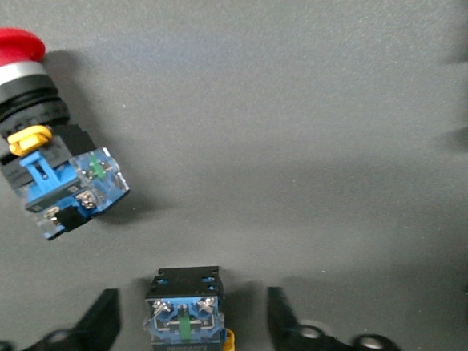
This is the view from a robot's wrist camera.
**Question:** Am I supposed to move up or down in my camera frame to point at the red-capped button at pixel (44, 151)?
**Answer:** up

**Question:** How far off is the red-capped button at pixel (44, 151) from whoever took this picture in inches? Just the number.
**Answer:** 4.6

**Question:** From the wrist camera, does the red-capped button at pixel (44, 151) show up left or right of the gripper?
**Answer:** left

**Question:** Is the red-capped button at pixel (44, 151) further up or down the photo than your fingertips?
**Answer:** up

